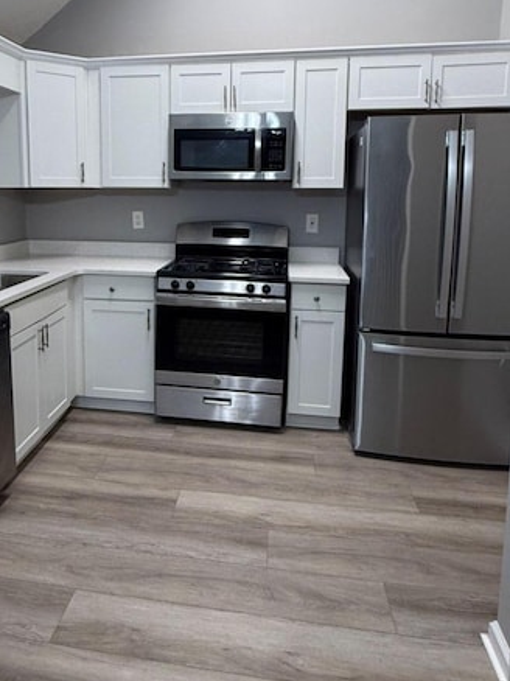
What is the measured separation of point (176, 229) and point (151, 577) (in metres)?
2.18

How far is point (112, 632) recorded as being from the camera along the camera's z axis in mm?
1813

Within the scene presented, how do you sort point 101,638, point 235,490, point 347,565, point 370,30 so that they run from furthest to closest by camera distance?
point 370,30 > point 235,490 > point 347,565 > point 101,638

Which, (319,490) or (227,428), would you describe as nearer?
(319,490)

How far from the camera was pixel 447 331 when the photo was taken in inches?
111

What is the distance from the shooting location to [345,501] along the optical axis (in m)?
2.62

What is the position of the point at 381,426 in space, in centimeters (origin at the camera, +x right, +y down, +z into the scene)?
(64, 41, 298)

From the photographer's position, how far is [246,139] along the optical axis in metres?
2.93

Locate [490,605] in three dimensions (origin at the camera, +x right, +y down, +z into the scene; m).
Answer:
(0.78, 0.87, 2.10)

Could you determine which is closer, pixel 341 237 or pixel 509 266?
pixel 509 266

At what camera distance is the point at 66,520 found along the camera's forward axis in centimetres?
230

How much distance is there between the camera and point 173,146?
2992 mm

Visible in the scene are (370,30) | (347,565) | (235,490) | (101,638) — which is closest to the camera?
(101,638)

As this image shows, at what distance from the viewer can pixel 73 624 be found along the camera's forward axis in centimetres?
182

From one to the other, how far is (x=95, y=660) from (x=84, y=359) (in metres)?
1.81

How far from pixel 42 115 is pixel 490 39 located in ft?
9.27

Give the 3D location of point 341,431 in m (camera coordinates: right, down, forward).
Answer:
(0.48, 0.49, 3.30)

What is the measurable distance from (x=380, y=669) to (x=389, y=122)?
2.21 metres

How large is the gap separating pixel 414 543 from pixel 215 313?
1.43m

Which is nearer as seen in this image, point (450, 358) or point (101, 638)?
point (101, 638)

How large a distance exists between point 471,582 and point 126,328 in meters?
2.05

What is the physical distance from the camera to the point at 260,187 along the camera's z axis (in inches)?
133

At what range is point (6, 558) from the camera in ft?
6.74
